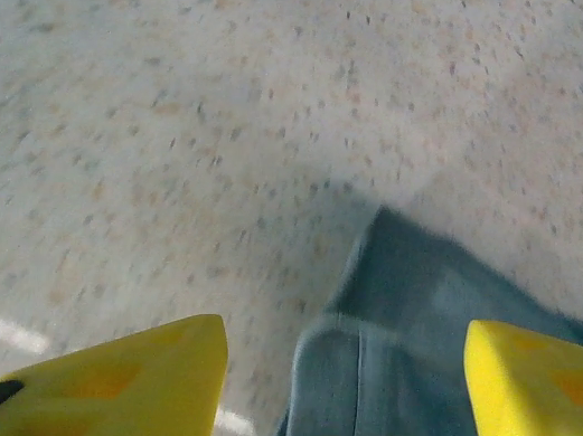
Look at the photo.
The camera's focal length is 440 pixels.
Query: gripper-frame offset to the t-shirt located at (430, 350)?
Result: 3.3 cm right, 6.2 cm down, 5.3 cm forward.
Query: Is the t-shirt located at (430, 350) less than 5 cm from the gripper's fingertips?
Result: Nope.
